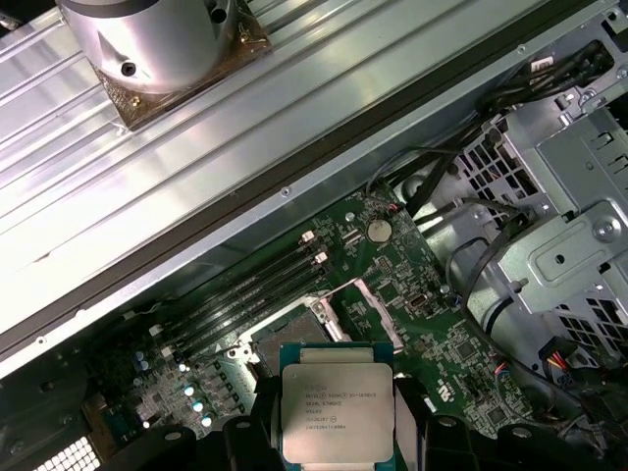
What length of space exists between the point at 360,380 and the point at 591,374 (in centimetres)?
18.2

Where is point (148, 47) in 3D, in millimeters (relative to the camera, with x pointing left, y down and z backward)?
(134, -156, -312)

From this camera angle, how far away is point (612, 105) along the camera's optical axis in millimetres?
256

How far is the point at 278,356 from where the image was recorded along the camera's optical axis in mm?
324

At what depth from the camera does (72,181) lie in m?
0.36

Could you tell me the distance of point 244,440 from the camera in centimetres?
9.6

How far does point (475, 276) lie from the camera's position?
0.27 metres

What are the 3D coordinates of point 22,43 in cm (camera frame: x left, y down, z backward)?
(28.6, -19.3, -37.7)

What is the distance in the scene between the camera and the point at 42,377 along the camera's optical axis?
24.5cm

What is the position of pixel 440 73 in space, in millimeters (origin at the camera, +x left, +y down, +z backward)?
(-63, -83, -191)

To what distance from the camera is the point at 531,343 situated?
0.34 metres

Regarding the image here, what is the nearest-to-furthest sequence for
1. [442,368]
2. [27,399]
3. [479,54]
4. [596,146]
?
[479,54] → [27,399] → [596,146] → [442,368]

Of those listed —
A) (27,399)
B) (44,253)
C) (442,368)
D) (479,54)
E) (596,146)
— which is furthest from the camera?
(44,253)

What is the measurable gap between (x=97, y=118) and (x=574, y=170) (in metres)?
0.40

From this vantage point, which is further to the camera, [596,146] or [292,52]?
[292,52]

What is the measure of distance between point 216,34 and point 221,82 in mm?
42

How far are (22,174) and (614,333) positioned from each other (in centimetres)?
51.1

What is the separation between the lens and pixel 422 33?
0.36 m

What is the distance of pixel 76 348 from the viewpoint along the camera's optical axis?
0.908 ft

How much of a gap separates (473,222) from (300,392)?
0.851 ft

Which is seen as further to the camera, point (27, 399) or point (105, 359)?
point (105, 359)

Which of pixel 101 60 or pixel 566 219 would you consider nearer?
pixel 566 219

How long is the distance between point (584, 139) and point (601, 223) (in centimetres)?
5.6
